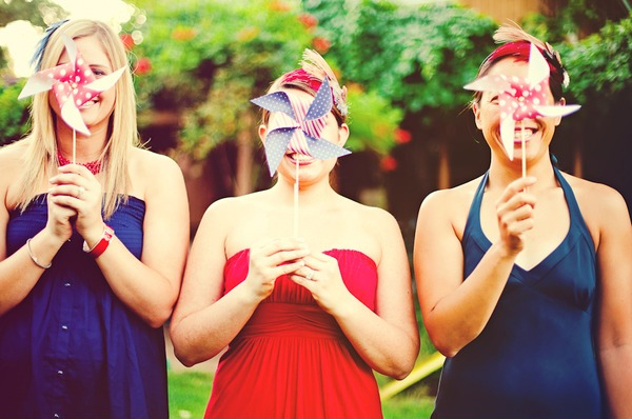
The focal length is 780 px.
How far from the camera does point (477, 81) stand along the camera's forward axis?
2.62m

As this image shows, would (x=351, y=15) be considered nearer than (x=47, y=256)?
No

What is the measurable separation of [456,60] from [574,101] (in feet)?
3.88

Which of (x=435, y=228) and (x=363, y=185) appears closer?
(x=435, y=228)

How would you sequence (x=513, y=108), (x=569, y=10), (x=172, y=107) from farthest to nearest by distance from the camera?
1. (x=172, y=107)
2. (x=569, y=10)
3. (x=513, y=108)

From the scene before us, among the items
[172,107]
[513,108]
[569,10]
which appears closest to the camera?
[513,108]

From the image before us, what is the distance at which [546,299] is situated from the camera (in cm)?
262

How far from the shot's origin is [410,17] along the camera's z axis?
6.10m

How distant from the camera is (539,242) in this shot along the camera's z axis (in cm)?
269

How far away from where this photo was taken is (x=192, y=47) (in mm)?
6125

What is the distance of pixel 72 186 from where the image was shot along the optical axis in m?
2.56

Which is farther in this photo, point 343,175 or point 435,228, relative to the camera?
point 343,175

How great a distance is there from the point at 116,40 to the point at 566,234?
5.73 ft

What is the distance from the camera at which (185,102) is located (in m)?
6.45

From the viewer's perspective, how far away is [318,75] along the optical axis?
2.85m

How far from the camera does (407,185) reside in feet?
23.8

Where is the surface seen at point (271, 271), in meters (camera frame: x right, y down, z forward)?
(-0.15, 0.20, 2.52)

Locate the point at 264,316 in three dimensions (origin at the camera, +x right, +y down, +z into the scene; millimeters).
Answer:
(-179, 375, 2719)

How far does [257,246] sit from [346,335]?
43 centimetres

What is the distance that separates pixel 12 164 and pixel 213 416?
1159mm

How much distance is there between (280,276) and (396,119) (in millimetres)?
3650

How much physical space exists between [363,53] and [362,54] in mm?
12

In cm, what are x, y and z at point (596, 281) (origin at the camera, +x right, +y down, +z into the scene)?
(97, 25, 269)
